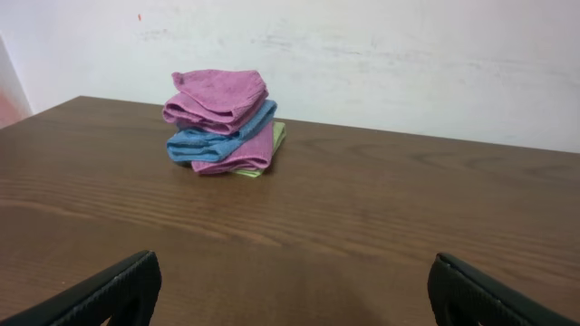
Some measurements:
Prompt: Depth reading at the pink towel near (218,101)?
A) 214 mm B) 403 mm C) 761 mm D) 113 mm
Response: B

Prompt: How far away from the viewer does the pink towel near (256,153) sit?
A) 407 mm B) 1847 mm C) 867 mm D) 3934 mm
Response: A

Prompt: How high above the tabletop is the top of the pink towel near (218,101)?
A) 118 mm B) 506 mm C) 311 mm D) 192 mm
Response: A

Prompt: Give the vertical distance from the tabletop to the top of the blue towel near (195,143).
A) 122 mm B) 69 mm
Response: B

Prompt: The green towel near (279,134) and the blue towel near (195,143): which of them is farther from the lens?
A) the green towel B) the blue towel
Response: A

